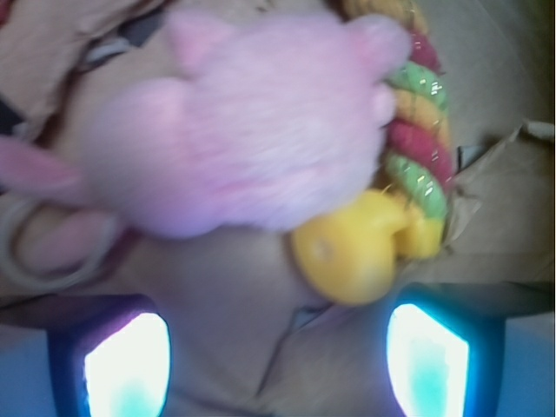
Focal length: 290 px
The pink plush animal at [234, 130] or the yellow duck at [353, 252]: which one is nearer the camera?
The pink plush animal.
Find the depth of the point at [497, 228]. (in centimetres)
Approximately 9.8 centimetres.
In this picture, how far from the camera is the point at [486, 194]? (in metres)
Approximately 0.096 metres.
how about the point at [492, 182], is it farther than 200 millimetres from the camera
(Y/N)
N.
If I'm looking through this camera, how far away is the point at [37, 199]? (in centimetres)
Approximately 6.6 centimetres.
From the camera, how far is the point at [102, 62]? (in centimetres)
Approximately 7.6 centimetres.
